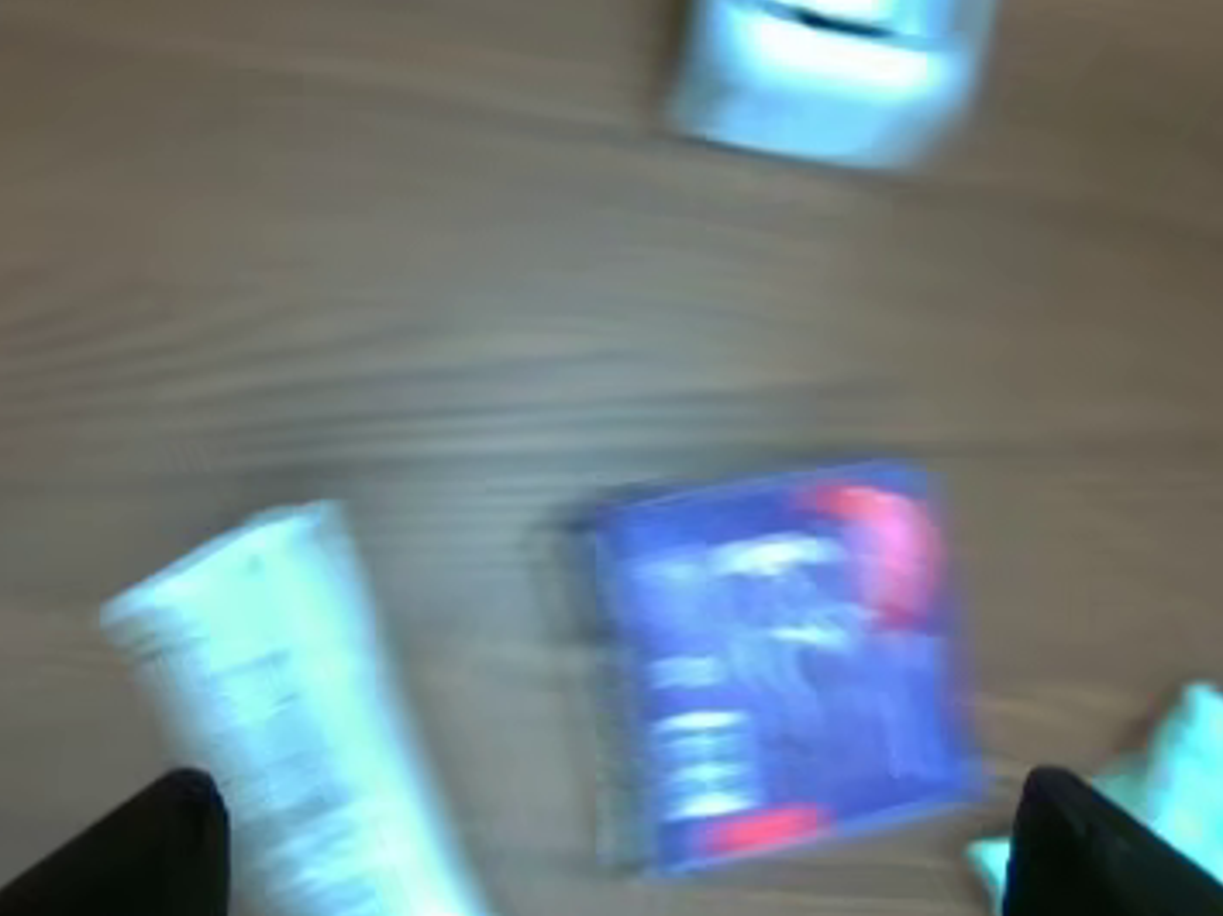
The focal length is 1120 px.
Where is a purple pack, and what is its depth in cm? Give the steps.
Position in the image: (776, 573)
Opposite edges: (759, 480), (820, 837)
Span in the image = √((820 − 759)² + (837 − 480)²) = 362 px
Physical span ≈ 12.3 cm
Depth = focal length × physical span ÷ span in the image = 1120 × 12.3 ÷ 362 = 38.1 cm
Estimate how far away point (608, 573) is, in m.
0.383
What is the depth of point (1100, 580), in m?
0.478
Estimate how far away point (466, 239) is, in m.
0.441
